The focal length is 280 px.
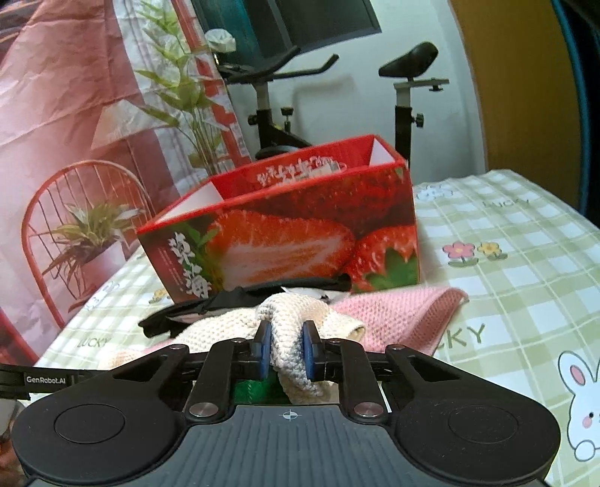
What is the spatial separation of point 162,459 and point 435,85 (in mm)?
1089

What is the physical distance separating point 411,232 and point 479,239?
137mm

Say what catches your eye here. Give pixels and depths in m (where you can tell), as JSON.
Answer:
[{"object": "box", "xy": [293, 232], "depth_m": 0.265}, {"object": "red wire chair", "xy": [45, 210]}, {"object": "potted plant", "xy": [94, 232], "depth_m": 0.613}, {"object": "pink knitted cloth", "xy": [405, 313], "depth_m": 0.190}, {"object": "exercise bike", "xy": [264, 117], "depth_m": 1.098}]

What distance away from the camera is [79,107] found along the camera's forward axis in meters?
0.516

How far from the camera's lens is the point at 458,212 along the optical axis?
365mm

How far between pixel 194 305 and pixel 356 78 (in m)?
1.279

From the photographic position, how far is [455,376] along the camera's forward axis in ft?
0.212

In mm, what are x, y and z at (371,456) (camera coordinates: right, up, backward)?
(16, -37, -42)

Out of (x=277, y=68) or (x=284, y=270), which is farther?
(x=277, y=68)

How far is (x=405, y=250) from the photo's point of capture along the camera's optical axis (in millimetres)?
252

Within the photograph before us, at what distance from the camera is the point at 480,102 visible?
1.545 feet

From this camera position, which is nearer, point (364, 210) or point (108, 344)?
point (364, 210)

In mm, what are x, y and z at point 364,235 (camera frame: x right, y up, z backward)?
(71, 24, -252)

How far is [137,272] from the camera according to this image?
558 mm

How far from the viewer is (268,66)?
0.758 meters

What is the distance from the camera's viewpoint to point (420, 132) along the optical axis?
3.533ft

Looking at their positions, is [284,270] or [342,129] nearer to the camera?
[284,270]

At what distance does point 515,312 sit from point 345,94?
126.8 centimetres
